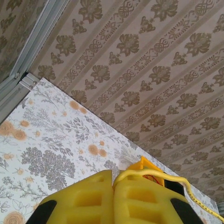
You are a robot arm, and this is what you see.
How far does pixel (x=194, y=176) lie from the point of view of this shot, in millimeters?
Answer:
892 mm
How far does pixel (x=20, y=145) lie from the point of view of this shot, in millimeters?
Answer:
463 mm
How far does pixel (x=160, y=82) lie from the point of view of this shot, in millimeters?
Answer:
602 mm
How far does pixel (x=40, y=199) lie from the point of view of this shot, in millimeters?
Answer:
425 mm
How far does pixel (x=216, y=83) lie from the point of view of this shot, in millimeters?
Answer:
575 mm
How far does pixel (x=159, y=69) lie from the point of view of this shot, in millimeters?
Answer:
575 mm
